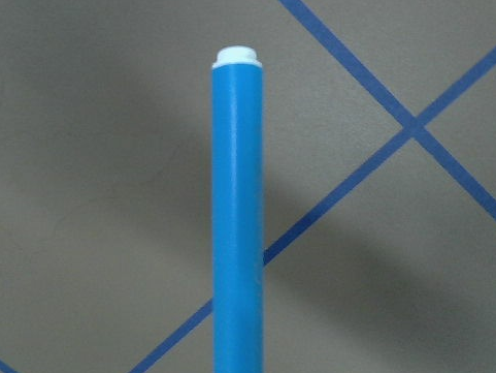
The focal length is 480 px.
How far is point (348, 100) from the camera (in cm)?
33.8
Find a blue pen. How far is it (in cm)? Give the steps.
Pixel: (235, 69)
Edge pixels: (212, 237), (262, 237)
Span in the image = 262 - 212 = 50 px
Physical span ≈ 1.3 cm
Depth = focal length · physical span / span in the image = 480 · 1.3 / 50 = 12.5 cm
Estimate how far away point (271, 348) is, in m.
0.423
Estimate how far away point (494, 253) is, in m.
0.378
